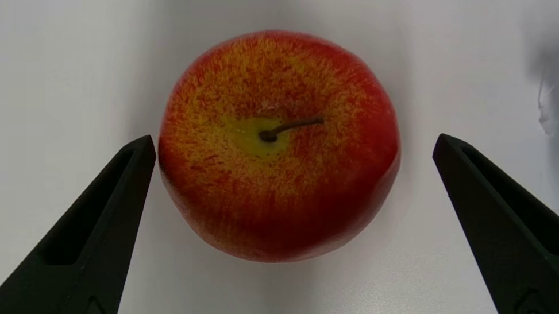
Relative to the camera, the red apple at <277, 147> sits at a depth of 107 millimetres.
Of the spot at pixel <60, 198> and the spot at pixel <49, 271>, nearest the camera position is the spot at pixel <49, 271>.
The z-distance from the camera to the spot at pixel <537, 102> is 176 millimetres.
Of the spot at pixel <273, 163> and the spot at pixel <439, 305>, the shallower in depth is the spot at pixel <273, 163>.
